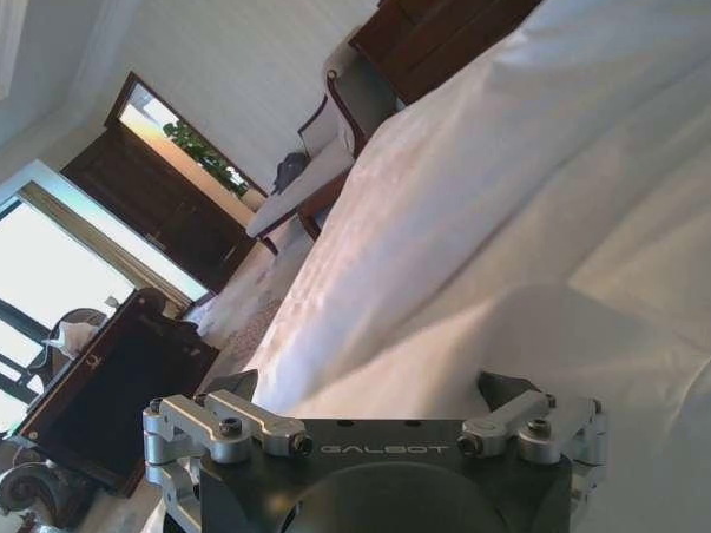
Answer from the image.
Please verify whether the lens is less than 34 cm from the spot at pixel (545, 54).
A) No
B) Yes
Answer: A
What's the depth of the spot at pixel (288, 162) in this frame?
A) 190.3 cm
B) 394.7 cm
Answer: B
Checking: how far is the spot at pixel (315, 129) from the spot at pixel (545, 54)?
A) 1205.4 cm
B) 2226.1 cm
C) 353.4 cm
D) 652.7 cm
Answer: C
